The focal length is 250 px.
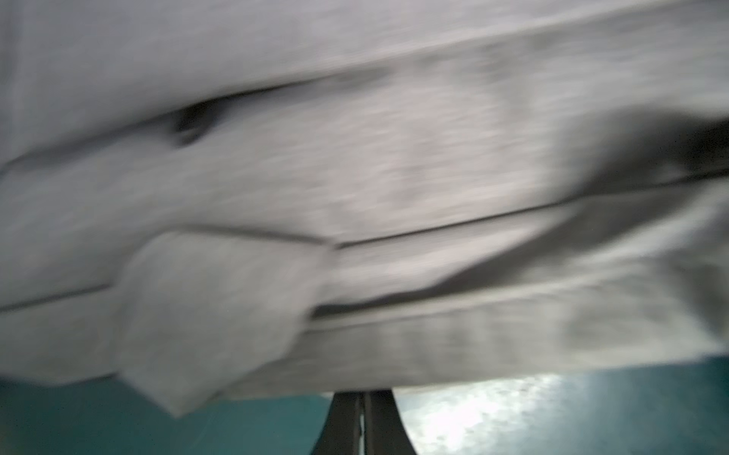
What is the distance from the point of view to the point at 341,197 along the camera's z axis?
3.01 inches

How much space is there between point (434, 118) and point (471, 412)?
6.08 inches

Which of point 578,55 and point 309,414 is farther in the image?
point 309,414

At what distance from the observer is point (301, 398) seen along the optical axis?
0.142m

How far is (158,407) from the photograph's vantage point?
140 millimetres

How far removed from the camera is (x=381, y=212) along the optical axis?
7.6cm

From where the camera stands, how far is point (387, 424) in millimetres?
62

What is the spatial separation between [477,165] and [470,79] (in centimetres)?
2.1

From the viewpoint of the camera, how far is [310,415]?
141mm

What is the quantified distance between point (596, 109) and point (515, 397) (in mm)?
149

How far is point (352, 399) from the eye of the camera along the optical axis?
6.9 centimetres

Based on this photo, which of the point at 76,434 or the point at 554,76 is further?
the point at 76,434

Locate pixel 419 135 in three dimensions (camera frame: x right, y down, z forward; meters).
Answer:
(0.016, -0.022, 0.070)

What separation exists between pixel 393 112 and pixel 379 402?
0.073 m

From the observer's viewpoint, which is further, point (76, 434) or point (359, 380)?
point (76, 434)

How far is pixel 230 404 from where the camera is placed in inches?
5.56

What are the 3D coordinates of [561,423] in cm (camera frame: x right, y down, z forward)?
(11.4, 10.8, 14.6)

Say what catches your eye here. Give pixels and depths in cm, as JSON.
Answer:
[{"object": "blurred fabric", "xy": [355, 178], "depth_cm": 7.4}]
